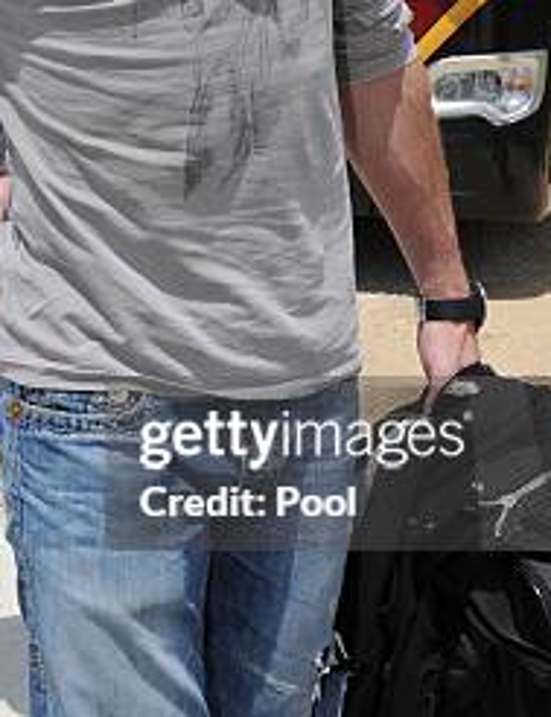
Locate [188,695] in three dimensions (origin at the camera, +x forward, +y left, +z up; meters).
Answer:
(1.93, 0.10, -0.36)

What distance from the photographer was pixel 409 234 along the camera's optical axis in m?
2.24

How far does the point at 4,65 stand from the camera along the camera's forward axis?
71.8 inches

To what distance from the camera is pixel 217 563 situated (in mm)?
2026

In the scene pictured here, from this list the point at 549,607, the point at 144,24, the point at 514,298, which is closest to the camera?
the point at 144,24

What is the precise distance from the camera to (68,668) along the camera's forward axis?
190 centimetres

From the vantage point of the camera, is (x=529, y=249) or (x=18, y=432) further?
(x=529, y=249)

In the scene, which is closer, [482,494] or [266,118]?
[266,118]

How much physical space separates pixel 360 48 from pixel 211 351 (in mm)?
488

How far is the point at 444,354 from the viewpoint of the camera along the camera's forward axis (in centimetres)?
223

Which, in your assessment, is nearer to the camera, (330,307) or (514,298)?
(330,307)

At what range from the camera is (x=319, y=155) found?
6.29 feet

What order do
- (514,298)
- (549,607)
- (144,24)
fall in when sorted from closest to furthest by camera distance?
(144,24) → (549,607) → (514,298)

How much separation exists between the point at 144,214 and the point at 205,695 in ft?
1.95

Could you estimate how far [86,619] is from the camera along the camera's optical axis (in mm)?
1875

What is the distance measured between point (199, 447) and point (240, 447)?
2.0 inches

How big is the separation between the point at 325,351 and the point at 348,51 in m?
0.40

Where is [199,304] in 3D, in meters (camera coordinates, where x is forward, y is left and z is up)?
(1.84, 0.08, 0.06)

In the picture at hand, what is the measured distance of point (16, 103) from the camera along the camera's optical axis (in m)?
1.83

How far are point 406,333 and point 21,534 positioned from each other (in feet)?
16.1

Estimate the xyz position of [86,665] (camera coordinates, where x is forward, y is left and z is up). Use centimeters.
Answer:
(189, 20, -32)

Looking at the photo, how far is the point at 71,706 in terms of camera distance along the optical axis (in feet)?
6.24

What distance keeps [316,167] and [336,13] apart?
0.26 meters
